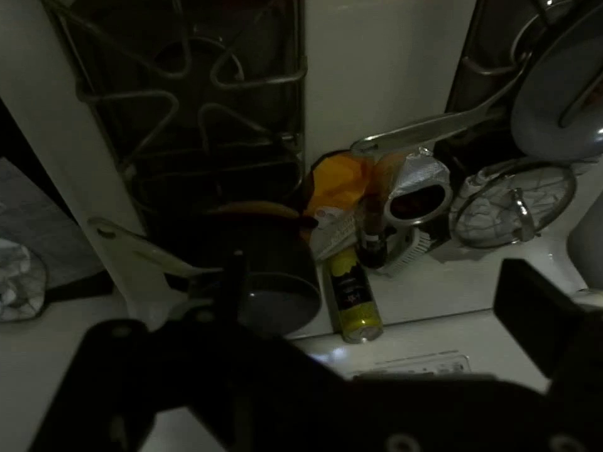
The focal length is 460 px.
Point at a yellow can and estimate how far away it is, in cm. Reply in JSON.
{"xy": [359, 317], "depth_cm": 66.4}
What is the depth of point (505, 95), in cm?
44.8
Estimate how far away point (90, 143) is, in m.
0.49
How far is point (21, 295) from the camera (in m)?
0.91
